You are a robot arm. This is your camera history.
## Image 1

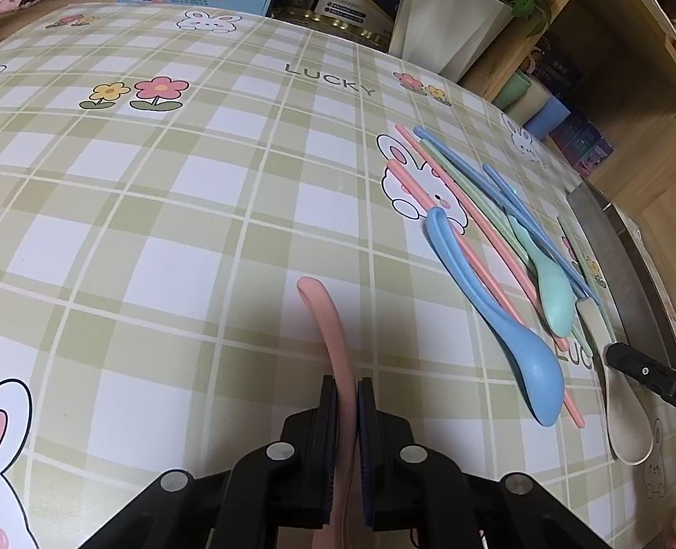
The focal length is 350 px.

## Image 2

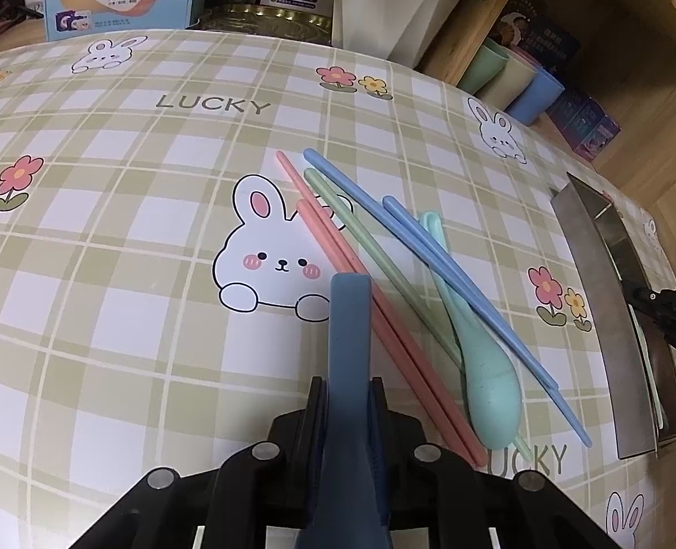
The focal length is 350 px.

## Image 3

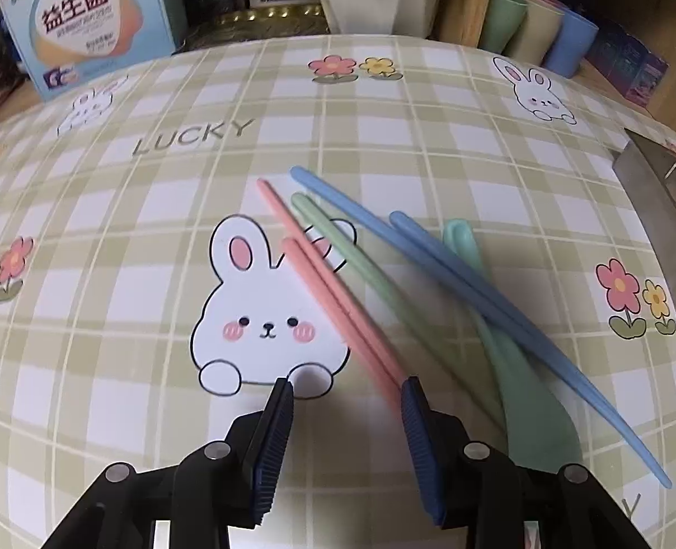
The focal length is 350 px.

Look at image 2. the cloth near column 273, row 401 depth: 14.0cm.
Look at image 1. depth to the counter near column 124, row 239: 13.0cm.
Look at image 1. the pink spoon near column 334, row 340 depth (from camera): 13.6cm.
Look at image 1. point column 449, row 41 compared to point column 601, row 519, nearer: Point column 601, row 519.
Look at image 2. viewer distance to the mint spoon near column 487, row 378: 15.4cm.
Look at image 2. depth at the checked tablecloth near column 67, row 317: 12.8cm.
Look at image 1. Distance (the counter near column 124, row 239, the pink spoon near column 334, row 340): 10.1cm.
